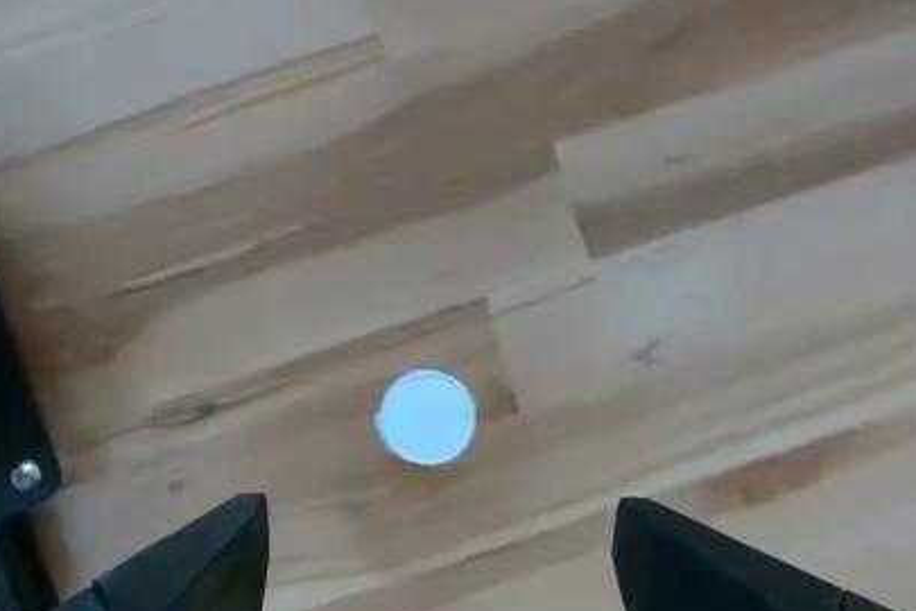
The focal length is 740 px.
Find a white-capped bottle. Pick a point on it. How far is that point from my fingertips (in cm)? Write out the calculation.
Where the fingertips would meet: at (457, 532), depth ≈ 11.0 cm
White-capped bottle: at (426, 417), depth ≈ 20.2 cm
Ahead = object depth − fingertip depth = 20.2 − 11.0 = 9.2 cm
Right of the fingertips ≈ 0.0 cm
Down from the fingertips ≈ -1.5 cm
Straight-line distance = √(ahead² + right² + down²) = √(9.2² + 0.0² + (-1.5)²) = 9.3 cm
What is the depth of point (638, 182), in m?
0.261
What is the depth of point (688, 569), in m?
0.085
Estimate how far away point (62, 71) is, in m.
0.253
